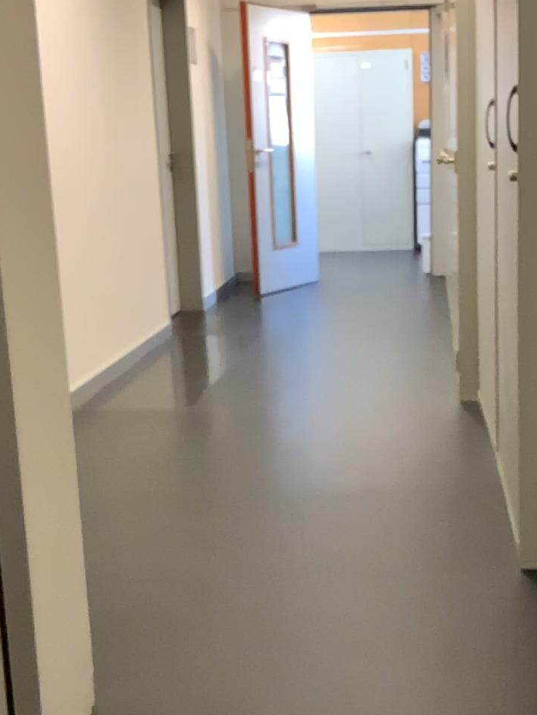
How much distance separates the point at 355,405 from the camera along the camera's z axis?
4.79m

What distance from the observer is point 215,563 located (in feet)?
10.2

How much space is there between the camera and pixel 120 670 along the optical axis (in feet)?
8.07

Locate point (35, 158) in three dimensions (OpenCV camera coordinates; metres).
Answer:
(-0.38, -0.33, 2.03)

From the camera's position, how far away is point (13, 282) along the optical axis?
1.91 meters

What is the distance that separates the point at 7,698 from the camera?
1.69m

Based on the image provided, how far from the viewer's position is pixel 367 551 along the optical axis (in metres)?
3.13

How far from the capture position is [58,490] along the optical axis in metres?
2.12

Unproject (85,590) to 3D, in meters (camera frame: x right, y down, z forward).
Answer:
(-0.44, 0.57, 2.94)

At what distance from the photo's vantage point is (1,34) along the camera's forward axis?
1.89 meters

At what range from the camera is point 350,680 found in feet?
7.72
